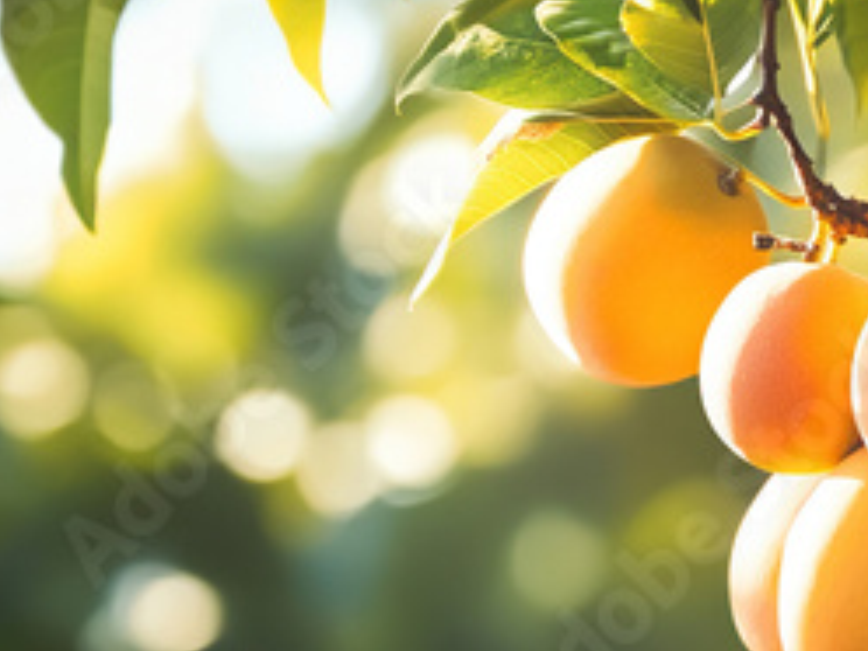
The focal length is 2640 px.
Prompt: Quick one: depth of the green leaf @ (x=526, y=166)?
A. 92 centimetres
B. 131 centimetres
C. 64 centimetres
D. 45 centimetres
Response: A. 92 centimetres

